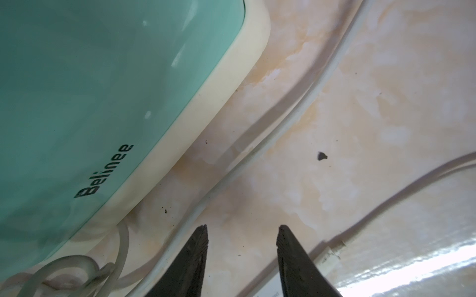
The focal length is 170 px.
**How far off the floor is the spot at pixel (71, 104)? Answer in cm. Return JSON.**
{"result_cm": 8.7}

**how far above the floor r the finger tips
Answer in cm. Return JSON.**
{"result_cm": 3.8}

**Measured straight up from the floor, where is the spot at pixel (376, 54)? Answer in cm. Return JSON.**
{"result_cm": 0.0}

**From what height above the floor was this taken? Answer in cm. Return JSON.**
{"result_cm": 13.3}

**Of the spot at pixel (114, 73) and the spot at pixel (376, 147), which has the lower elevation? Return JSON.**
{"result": "spot at pixel (376, 147)"}

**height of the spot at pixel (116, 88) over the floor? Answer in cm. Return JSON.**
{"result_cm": 7.8}

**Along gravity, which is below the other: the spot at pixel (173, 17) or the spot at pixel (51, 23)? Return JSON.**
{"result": "spot at pixel (173, 17)"}

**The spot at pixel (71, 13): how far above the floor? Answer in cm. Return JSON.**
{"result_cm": 9.9}

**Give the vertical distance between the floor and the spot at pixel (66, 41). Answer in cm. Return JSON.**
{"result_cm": 9.7}

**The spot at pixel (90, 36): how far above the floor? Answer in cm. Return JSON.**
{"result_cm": 9.3}

